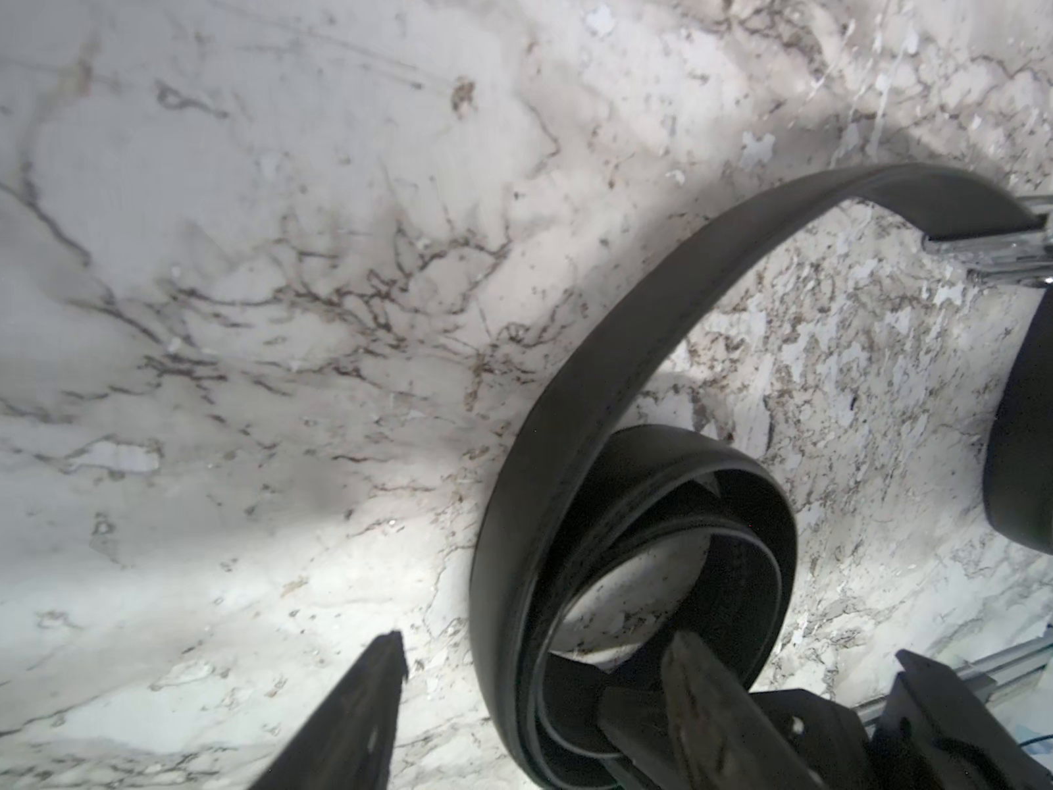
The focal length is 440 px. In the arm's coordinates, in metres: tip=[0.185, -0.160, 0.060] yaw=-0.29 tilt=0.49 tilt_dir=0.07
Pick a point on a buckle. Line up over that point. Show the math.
Buckle: pixel (1018, 261)
Going straight down, the gripper lands at: (454, 529)
Error right in the image ≈ 0.261 m
Error up in the image ≈ 0.075 m
Image right, in the arm's axes = (cos(yaw), sin(yaw)) = (cos(-0.29), sin(-0.29)) = (0.958, -0.286)
Image up, in the arm's axes = (-sin(yaw), cos(yaw)) = (0.286, 0.958)
Move = error right × image right + error up × image up = 0.261 × (0.958, -0.286) + 0.075 × (0.286, 0.958) = (0.271, -0.003) m
Goal = tip + move = (0.185, -0.160) + (0.271, -0.003) = (0.456, -0.163) m
Length of the move = √(0.271² + (-0.003)²) = 0.271 m
Lined up already (within 0.02 m)? 0.271 ≥ 0.02, so no
